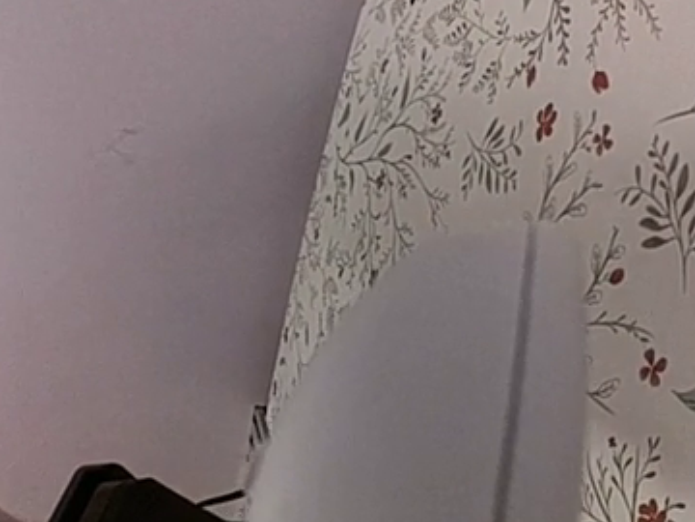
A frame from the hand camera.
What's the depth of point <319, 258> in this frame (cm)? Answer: About 61.2cm.
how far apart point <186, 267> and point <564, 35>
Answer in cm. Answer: About 53.5cm.
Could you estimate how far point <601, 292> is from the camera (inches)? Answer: About 9.0in.
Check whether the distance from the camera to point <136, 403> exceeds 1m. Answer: No.
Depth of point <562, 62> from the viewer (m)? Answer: About 0.274m.
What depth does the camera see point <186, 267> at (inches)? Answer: About 28.4in.
